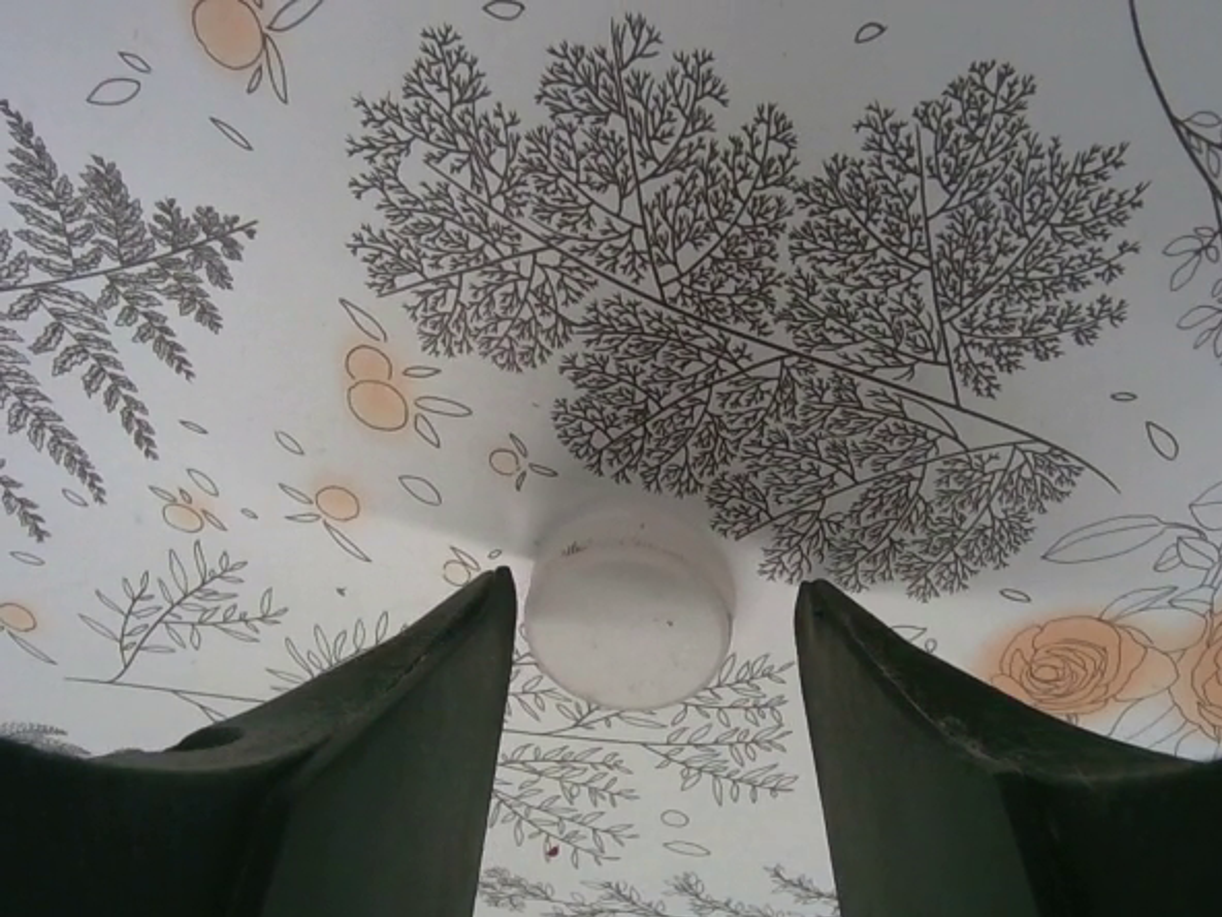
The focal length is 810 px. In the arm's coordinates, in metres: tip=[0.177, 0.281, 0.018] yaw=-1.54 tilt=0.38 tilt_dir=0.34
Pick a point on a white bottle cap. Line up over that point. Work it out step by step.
White bottle cap: pixel (626, 606)
Where the gripper would land: (655, 596)
Offset right in the picture ≈ -0.004 m
Offset up in the picture ≈ 0.003 m
Picture right, in the arm's axes = (cos(yaw), sin(yaw)) = (cos(-1.54), sin(-1.54)) = (0.031, -1.000)
Picture up, in the arm's axes = (-sin(yaw), cos(yaw)) = (1.000, 0.031)
Move = offset right · picture right + offset up · picture up = -0.004 · (0.031, -1.000) + 0.003 · (1.000, 0.031) = (0.003, 0.004) m
Target = tip + move = (0.177, 0.281) + (0.003, 0.004) = (0.180, 0.285) m
Length of the move = √(0.003² + 0.004²) = 0.005 m
Lined up before the move (within 0.02 m)? 0.005 < 0.02, so yes
